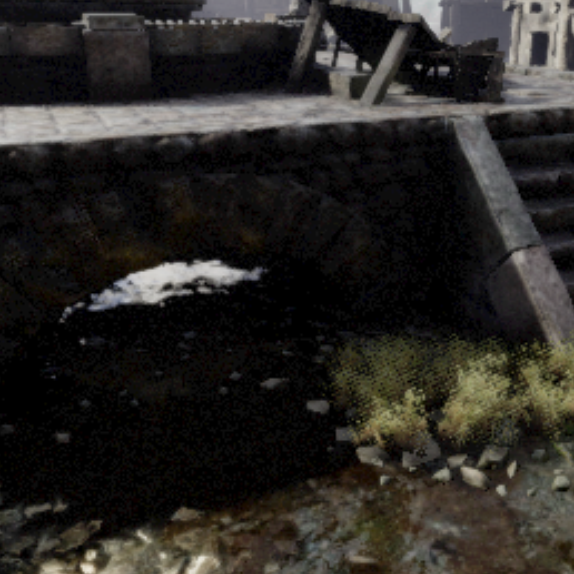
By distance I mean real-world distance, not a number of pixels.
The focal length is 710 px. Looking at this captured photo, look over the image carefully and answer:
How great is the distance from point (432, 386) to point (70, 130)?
325 centimetres

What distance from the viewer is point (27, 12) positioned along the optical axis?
8.53 metres

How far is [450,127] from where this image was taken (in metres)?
5.34

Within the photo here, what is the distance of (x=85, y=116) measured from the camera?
20.4 ft

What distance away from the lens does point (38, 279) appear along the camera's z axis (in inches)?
189

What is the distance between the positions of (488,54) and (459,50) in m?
0.30

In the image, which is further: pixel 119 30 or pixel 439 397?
pixel 119 30

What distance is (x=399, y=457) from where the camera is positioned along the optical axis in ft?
13.5

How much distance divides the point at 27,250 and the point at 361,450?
7.65 feet

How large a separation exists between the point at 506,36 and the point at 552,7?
18.3 m

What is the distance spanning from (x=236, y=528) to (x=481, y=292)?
8.55 ft

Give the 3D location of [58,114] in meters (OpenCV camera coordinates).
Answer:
(-1.88, -1.50, 6.38)

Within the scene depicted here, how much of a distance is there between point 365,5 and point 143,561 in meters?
5.69

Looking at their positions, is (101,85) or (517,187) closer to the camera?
(517,187)

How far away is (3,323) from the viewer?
190 inches

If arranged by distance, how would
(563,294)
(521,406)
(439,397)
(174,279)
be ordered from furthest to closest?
(174,279)
(563,294)
(439,397)
(521,406)

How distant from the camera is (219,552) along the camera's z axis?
3.61 meters

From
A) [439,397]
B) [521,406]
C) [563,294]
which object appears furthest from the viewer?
[563,294]

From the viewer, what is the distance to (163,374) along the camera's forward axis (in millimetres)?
5157

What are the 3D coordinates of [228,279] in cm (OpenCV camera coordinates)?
(-49, -11, 684)

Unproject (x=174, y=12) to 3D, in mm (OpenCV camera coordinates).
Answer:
(-1418, -3555, 9169)

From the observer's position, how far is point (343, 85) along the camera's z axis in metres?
7.20

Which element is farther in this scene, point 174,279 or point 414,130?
point 174,279
